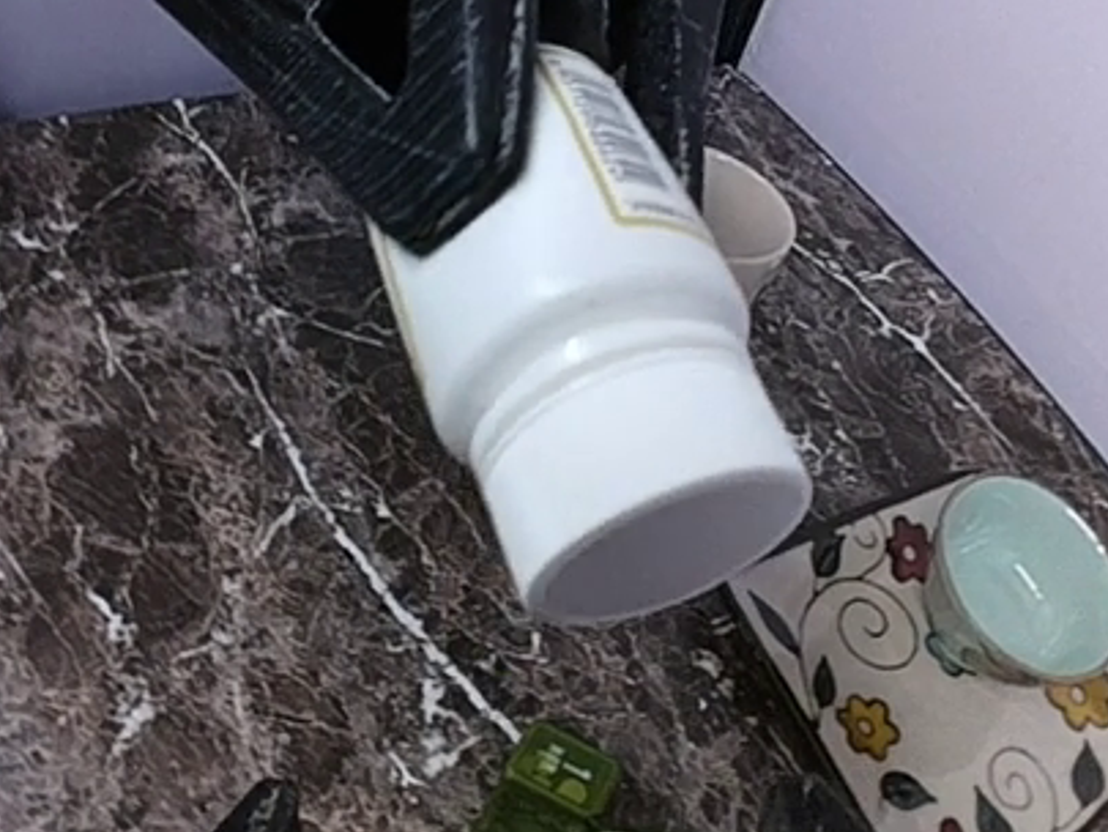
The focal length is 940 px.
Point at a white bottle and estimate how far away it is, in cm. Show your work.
Position in the image: (575, 332)
Opposite edges: (433, 415), (726, 268)
Apparent size = √((726 − 433)² + (415 − 268)²) = 328 px
True size ≈ 3.1 cm
Depth = focal length × true size / apparent size = 940 × 3.1 / 328 = 8.9 cm
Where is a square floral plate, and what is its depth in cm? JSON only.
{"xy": [972, 773], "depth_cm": 38.6}
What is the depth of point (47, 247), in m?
0.49
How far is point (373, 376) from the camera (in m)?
0.49
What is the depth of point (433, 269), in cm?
9.2
